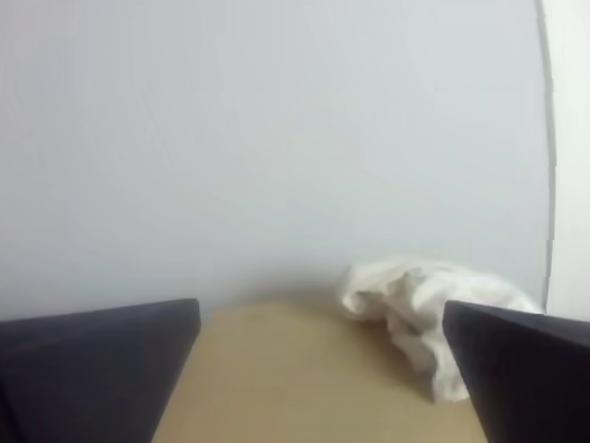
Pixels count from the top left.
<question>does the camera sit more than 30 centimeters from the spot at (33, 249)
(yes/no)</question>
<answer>Yes</answer>
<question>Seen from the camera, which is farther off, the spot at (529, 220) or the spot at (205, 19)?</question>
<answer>The spot at (529, 220)</answer>
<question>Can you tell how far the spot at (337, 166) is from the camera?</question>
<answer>67.1 centimeters</answer>
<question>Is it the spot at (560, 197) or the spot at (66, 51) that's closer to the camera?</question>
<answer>The spot at (66, 51)</answer>
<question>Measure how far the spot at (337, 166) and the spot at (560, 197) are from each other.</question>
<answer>49.3 centimeters</answer>
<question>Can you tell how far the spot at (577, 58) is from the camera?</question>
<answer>63.0 centimeters</answer>
